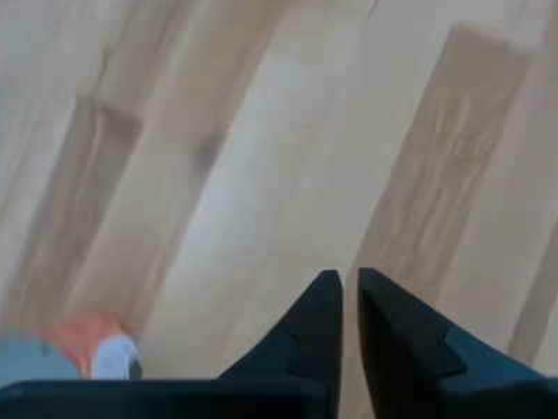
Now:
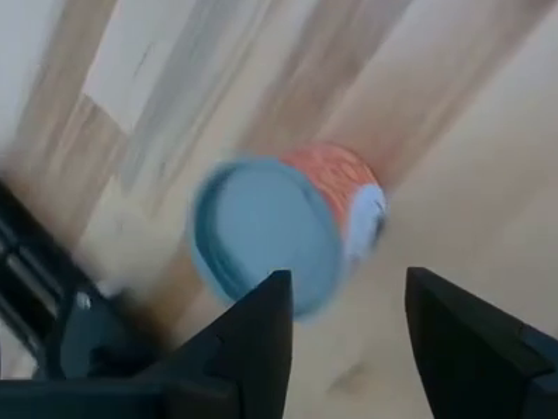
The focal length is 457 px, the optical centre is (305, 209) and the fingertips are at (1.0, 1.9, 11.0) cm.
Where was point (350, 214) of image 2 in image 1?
[94, 357]
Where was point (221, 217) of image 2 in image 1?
out of view
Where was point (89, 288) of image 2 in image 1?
out of view
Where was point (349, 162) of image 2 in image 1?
[95, 320]
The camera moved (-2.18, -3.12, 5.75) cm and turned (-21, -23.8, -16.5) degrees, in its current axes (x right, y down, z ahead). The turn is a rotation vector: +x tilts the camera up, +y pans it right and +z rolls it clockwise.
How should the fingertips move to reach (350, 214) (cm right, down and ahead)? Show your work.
Same point in image 1: (94, 357)
Lens distortion: small
Without the rotation = (94, 357) rotated by (21, 23.8, 16.5) degrees = (294, 147)
Parallax in y = 147 - 214 = -67 px
Pixels from centre = 147 - 209 = -62 px
Depth = (focal length · move down - pixels from centre · move ahead) / parallax = (457 · (-3.12) - (-62) · 5.75) / (-67) = (-1425.84 - (-356.5)) / (-67) = -1069.34 / (-67) = 16.0 cm
Right of the camera = (x - centre x) · depth / focal length = (350 - 305) · 16.0 / 457 = 1.6 cm
Down from the camera = (y - centre y) · depth / focal length = (214 - 209) · 16.0 / 457 = 0.2 cm
Offset = (right, down, depth) - fingertips = (1.6, 0.2, 16.0) - (1.0, 1.9, 11.0) = (0.6, -1.7, 5.0) cm
If I closed now, would that point be between the fingertips? no
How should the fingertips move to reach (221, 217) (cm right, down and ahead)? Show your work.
Same point in image 1: out of view, so can't triangulate
Depth ≈ 17.1 cm
Right of the camera = (x - centre x) · depth / focal length = (221 - 305) · 17.1 / 457 = -3.1 cm
Down from the camera = (y - centre y) · depth / focal length = (217 - 209) · 17.1 / 457 = 0.3 cm
Offset = (right, down, depth) - fingertips = (-3.1, 0.3, 17.1) - (1.0, 1.9, 11.0) = (-4.1, -1.6, 6.1) cm
If I closed now, would that point be between the fingertips? no
